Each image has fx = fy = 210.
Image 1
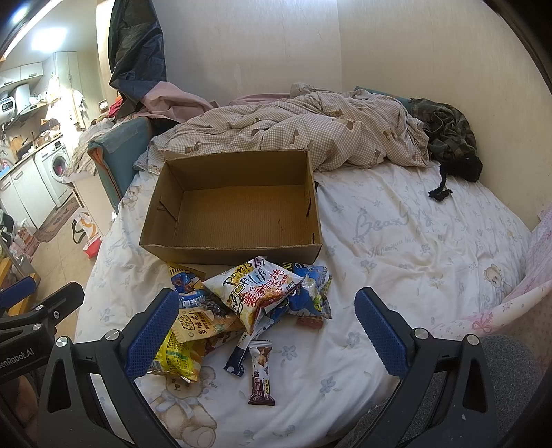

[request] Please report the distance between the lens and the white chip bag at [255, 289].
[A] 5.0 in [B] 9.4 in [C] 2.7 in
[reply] [B]
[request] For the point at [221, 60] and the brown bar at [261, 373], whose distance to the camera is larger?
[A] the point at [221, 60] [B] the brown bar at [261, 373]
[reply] [A]
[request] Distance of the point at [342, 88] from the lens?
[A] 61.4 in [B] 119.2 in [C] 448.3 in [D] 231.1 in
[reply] [A]
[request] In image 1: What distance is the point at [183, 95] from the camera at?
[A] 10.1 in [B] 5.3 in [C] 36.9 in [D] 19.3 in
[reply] [C]
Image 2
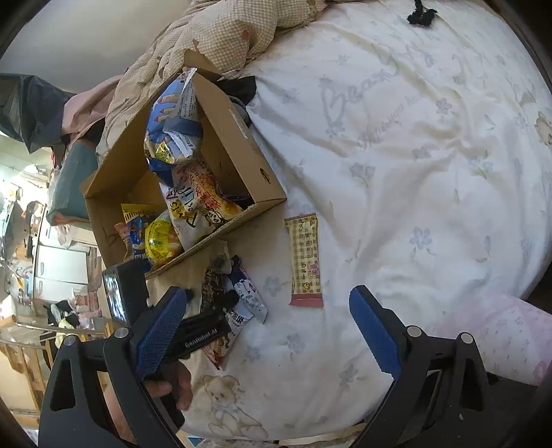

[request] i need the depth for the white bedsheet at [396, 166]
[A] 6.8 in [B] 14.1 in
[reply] [A]
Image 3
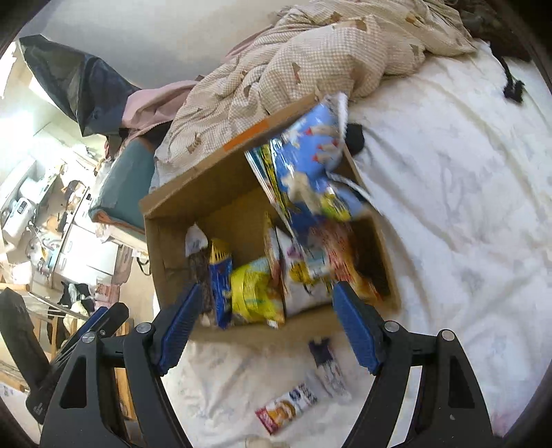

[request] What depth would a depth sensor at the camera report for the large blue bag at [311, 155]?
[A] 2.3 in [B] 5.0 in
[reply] [B]
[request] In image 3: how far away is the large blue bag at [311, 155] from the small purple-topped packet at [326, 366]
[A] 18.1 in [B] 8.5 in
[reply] [B]
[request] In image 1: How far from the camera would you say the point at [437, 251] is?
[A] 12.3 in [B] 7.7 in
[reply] [A]
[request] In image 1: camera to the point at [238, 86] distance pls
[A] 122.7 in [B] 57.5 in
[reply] [B]
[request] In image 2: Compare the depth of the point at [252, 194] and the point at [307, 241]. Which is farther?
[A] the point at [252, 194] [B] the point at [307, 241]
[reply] [B]
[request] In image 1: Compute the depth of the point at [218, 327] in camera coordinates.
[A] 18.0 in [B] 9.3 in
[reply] [B]
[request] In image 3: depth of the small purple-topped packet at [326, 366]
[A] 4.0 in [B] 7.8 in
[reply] [B]
